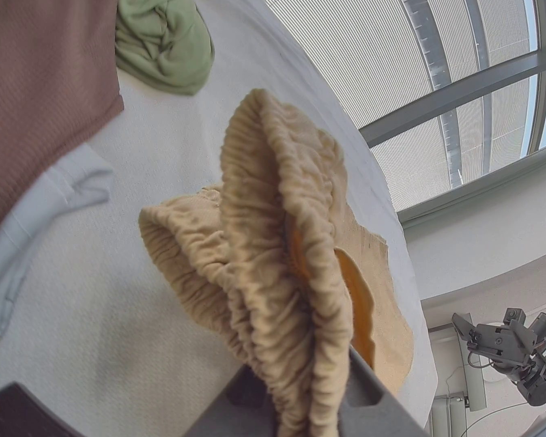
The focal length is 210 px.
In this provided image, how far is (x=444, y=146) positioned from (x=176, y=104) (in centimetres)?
180.9

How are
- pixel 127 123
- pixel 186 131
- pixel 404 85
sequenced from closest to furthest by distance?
pixel 127 123
pixel 186 131
pixel 404 85

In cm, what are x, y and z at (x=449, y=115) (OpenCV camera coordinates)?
(117.2, -71.2, 103.3)

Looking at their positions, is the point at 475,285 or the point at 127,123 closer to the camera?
the point at 127,123

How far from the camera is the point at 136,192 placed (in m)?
0.102

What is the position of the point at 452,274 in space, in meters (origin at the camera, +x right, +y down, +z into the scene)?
(1.588, 0.507, 1.437)

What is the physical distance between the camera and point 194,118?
0.150 meters

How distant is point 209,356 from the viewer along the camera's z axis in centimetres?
9.8

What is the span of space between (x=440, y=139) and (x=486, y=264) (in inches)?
46.24

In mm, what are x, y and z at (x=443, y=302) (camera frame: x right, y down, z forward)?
(1779, 906, 1692)

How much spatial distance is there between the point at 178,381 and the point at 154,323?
0.030 metres

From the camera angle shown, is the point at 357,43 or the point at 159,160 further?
the point at 357,43

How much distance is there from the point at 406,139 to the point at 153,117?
5.221 ft

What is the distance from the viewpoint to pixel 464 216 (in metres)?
1.486

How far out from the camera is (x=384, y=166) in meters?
1.456

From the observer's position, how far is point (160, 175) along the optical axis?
0.379 feet

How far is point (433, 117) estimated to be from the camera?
104.5 centimetres

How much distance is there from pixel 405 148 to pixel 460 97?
53.2cm

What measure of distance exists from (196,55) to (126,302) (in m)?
0.172

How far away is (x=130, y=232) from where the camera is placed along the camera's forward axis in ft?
0.307

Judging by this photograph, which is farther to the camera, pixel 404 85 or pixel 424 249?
pixel 424 249

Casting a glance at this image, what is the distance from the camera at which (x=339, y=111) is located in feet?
2.615

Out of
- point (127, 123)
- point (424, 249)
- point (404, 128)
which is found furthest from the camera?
point (424, 249)
